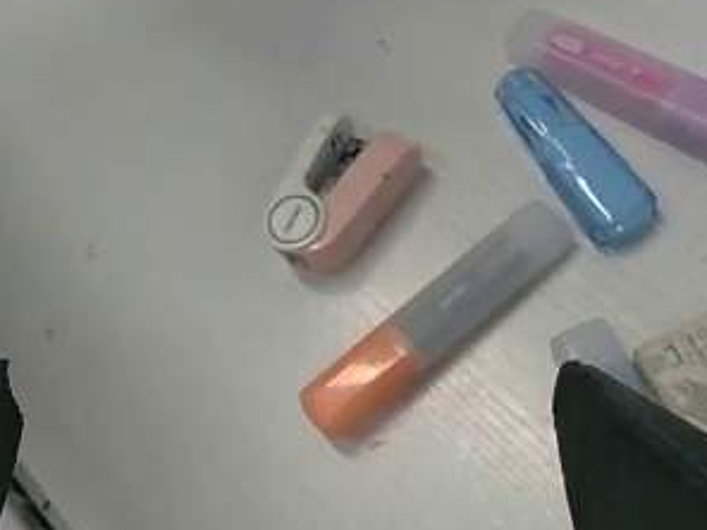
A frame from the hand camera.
Operator: Estimate the distance between the camera and the surface at (x=51, y=450).
Robot: 15.3 in or so.
Operator: Distance of the surface at (x=395, y=325) from the lens?
Robot: The camera is 13.6 in from the surface at (x=395, y=325).
Operator: distance camera the surface at (x=132, y=204)
Robot: Estimated at 16.7 in.
Operator: Is the surface at (x=426, y=390) out past 22 in from the camera? Return a boolean.
Robot: False
